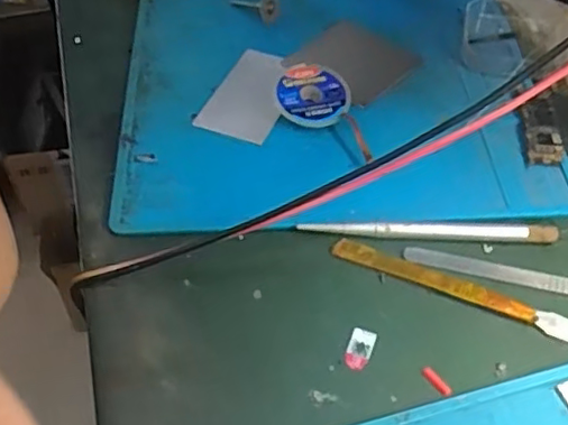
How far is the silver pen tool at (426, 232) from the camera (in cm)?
33.6
